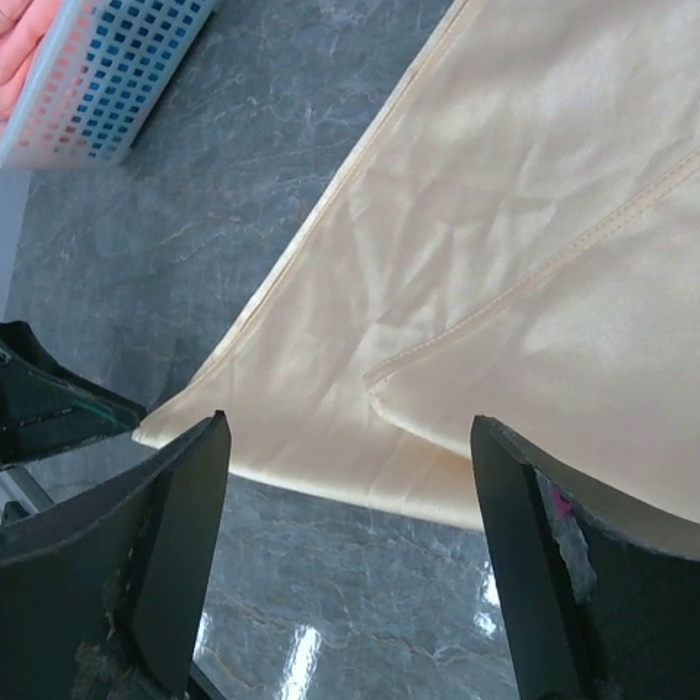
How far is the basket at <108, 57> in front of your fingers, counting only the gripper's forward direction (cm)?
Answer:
33.8 cm.
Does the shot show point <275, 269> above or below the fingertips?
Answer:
Above.
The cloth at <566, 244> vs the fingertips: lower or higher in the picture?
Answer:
Higher.
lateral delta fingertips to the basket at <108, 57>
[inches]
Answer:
6.8 in left.
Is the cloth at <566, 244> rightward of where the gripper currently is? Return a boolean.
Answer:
True
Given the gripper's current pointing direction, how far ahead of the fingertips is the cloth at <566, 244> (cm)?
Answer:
11.2 cm.
